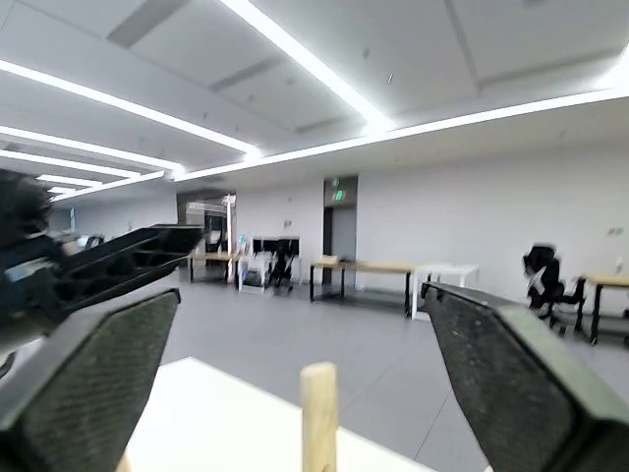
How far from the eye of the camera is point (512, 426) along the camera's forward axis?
0.060 m

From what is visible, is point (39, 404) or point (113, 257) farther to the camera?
point (113, 257)

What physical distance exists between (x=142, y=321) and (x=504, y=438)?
0.088 m

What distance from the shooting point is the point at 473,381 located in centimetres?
7.3

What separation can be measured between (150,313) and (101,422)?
2.7 centimetres

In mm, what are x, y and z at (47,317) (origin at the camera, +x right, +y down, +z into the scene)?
(-152, 32, 172)

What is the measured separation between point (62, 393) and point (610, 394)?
95mm

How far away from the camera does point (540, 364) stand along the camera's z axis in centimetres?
5.6

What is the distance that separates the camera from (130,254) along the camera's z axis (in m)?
0.180

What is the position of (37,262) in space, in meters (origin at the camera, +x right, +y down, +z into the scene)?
(-0.163, 0.001, 0.178)

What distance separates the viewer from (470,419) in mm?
74

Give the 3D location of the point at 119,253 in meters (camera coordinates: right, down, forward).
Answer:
(-0.114, -0.005, 0.179)

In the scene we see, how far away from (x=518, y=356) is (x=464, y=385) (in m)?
0.021

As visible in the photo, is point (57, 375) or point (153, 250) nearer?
point (57, 375)

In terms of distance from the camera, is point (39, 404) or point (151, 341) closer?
point (39, 404)

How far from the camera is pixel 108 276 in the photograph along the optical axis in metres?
0.177

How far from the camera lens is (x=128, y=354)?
0.072 m

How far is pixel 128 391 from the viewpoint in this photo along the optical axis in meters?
0.072

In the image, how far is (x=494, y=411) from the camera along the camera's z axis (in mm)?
65

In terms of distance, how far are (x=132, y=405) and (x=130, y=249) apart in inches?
5.21

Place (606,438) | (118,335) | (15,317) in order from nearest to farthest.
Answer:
(606,438), (118,335), (15,317)

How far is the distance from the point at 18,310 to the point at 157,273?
7.7cm

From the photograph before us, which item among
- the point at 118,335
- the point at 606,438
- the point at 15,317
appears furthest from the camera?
the point at 15,317
